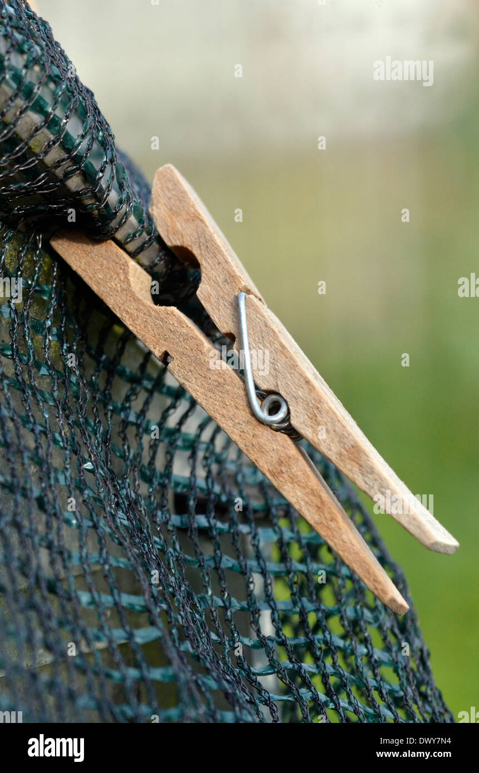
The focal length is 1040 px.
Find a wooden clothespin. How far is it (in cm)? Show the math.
Position in the image: (240, 394)
Edges: (69, 233), (407, 606)
Size in pixels = √((407 − 69)² + (606 − 233)²) = 503 px
Real size ≈ 7.1 cm
Distance from the camera = focal length × real size / size in pixels = 1040 × 7.1 / 503 = 14.7 cm
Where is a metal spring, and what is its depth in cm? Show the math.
Position in the image: (253, 392)
Edges: (237, 293), (295, 440)
Size in pixels = √((295 − 237)² + (440 − 293)²) = 158 px
Real size ≈ 2.2 cm
Distance from the camera = focal length × real size / size in pixels = 1040 × 2.2 / 158 = 14.5 cm
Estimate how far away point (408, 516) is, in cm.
13.4
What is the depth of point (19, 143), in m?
0.134
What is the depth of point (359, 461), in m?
0.139
